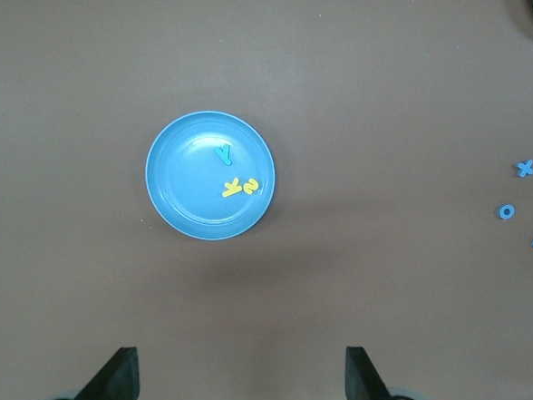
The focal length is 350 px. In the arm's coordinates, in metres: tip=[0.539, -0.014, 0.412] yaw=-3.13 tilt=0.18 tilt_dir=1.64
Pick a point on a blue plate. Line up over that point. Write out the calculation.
Blue plate: pixel (209, 163)
Spot straight below the gripper: (255, 192)
Offset right in the image ≈ -0.070 m
Offset up in the image ≈ 0.048 m
Image right, in the arm's axes = (cos(yaw), sin(yaw)) = (cos(-3.13), sin(-3.13)) = (-1.000, -0.012)
Image up, in the arm's axes = (-sin(yaw), cos(yaw)) = (0.012, -1.000)
Move = offset right · image right + offset up · image up = -0.070 · (-1.000, -0.012) + 0.048 · (0.012, -1.000) = (0.071, -0.047) m
New position = tip + move = (0.539, -0.014) + (0.071, -0.047) = (0.610, -0.061) m
Length of the move = √(0.071² + (-0.047)²) = 0.085 m
Lined up before moving (within 0.02 m)? 0.085 ≥ 0.02, so no
